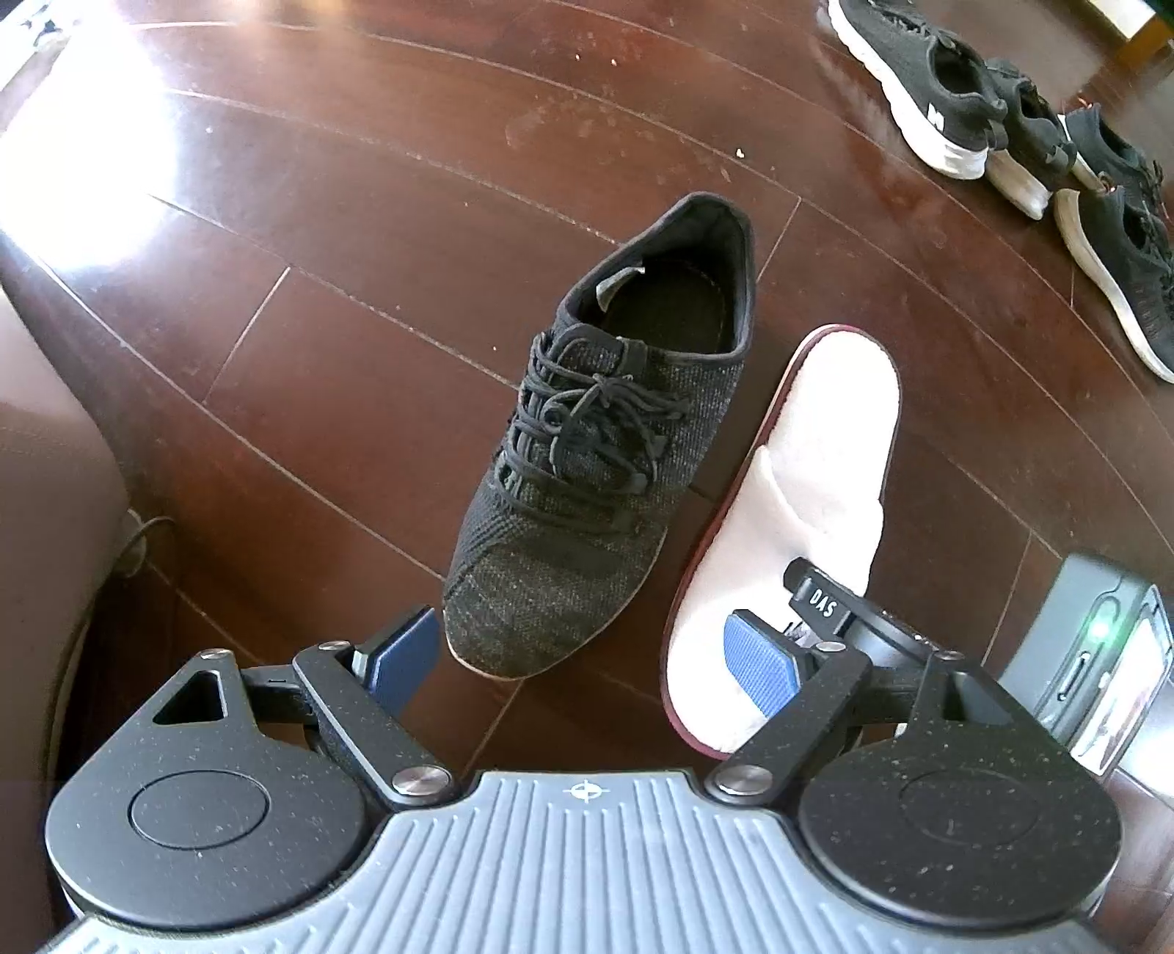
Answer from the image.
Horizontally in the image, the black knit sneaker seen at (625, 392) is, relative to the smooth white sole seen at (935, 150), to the left.
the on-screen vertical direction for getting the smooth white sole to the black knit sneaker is down
